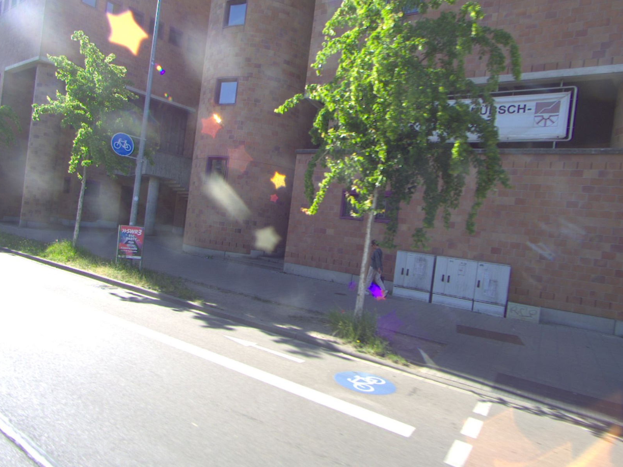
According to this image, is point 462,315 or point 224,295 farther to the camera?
point 462,315

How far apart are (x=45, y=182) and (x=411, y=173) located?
67.9 feet

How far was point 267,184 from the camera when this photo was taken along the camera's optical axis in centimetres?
1659

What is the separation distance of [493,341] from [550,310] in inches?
155

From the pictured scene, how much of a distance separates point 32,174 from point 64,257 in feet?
39.4

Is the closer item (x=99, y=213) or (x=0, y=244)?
(x=0, y=244)

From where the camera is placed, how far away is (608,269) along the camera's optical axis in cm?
968

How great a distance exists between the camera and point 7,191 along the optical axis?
22901 millimetres

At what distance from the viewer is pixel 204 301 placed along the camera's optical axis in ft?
27.4

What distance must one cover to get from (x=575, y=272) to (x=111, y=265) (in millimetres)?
13172

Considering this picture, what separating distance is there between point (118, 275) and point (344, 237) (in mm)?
7126

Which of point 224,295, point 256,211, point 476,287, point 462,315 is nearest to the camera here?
point 224,295

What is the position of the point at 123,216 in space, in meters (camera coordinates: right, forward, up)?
(-12.96, 26.44, 1.12)

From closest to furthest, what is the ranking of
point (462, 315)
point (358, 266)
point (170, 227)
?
point (462, 315), point (358, 266), point (170, 227)

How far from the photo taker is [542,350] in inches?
285

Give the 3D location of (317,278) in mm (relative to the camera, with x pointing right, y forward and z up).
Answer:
(235, 13812, -1574)

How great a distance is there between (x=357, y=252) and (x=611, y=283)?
6.91 m

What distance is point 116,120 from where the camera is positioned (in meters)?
12.0

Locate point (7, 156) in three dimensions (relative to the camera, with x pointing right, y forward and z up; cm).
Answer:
(-1794, 2278, 439)

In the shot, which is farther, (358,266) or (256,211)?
(256,211)

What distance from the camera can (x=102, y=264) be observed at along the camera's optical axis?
11.6 metres

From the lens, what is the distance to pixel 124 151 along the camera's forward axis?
418 inches

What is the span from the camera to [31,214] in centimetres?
2020
